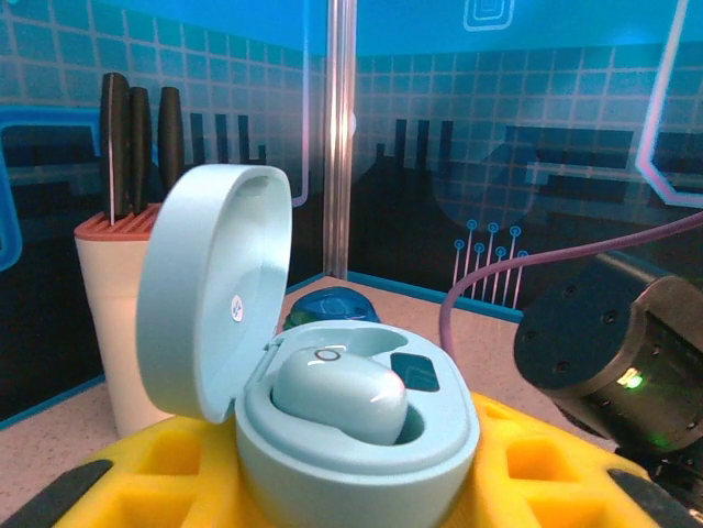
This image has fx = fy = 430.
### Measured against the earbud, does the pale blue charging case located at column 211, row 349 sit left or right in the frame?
left

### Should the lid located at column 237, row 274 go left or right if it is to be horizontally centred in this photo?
right

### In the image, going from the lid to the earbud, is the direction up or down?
down

